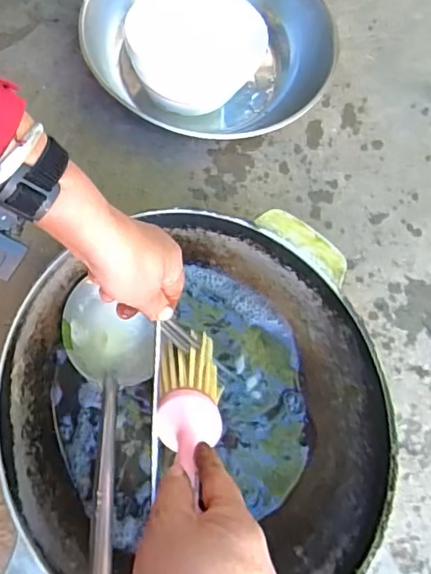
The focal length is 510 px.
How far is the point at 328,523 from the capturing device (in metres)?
0.526

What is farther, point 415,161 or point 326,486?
point 415,161

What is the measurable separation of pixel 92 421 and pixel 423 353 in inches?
13.56

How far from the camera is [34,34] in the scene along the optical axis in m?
0.627

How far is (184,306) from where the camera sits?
1.848ft

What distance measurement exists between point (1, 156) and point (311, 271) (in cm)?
32.2

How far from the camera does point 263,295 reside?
574mm

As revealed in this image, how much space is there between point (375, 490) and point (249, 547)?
0.197 meters

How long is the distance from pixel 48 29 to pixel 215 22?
25.0cm

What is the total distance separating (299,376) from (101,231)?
293 mm

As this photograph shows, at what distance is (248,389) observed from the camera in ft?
1.845

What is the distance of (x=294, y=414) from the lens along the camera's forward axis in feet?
1.851

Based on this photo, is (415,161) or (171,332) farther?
(415,161)

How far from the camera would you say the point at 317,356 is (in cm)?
56.6

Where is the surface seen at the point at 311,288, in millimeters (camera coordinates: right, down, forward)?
(84, -7, 540)

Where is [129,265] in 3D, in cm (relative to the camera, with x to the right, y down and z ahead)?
(-6.4, -1.7, 37.4)

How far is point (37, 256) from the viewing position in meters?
0.562

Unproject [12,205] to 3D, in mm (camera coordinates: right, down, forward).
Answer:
(-131, -51, 311)

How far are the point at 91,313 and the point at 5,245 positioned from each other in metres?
0.208

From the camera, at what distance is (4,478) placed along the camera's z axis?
0.445 m
